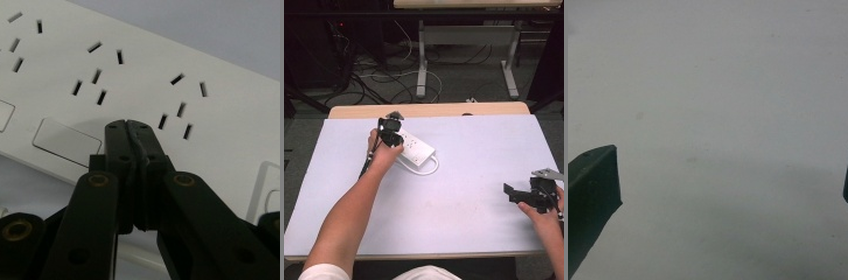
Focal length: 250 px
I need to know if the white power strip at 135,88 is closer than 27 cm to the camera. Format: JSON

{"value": true}

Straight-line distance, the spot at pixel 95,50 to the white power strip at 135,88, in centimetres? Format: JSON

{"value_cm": 3}

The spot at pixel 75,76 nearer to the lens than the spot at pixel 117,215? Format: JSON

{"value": false}

